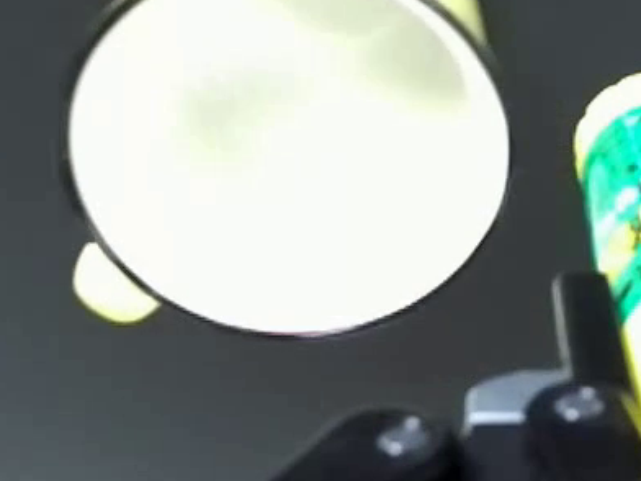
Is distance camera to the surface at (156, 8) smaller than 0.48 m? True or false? True.
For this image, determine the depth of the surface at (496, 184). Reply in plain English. 0.259 m or so.
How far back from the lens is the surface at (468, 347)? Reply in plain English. Maybe 0.393 m.
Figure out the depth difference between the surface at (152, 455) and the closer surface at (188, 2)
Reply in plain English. The surface at (152, 455) is farther by 0.182 m.
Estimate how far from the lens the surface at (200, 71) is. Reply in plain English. The surface at (200, 71) sits about 0.258 m away.
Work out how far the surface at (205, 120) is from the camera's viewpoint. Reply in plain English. The depth is 0.263 m.
